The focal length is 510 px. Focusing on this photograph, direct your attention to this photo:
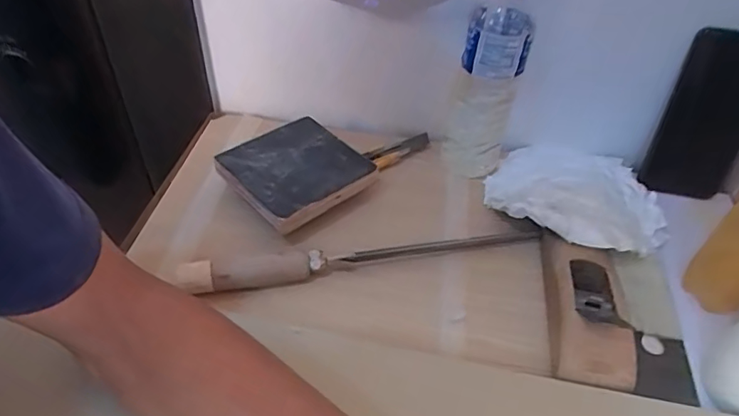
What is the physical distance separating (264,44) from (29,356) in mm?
363

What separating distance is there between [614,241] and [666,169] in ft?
0.62

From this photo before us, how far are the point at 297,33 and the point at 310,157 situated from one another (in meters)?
0.13

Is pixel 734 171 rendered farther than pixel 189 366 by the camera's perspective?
Yes

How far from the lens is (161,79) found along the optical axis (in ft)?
1.92

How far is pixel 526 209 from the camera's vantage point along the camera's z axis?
0.48 metres

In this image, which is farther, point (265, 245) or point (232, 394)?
point (265, 245)

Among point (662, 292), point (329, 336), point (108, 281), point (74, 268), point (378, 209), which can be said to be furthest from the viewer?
point (378, 209)

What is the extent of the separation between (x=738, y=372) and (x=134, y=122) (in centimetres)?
67.1

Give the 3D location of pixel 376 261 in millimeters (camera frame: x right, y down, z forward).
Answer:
(7, 50, 476)

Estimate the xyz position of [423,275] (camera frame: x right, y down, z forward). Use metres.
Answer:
(0.050, 0.062, 0.469)

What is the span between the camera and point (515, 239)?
0.50 m

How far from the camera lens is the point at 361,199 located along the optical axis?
53.3 cm

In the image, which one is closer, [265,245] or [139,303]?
[139,303]

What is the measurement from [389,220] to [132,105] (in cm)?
36.4

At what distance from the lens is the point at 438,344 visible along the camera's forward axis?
0.40 meters

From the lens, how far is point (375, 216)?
52.6cm

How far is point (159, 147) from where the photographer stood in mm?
661

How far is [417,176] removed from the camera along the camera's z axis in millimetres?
571

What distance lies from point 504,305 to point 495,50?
23.7cm

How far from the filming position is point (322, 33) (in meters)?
0.54

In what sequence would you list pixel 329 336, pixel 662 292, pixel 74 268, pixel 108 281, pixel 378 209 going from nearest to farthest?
pixel 74 268 → pixel 108 281 → pixel 329 336 → pixel 662 292 → pixel 378 209

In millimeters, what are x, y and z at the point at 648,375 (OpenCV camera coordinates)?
(222, 133, 405)
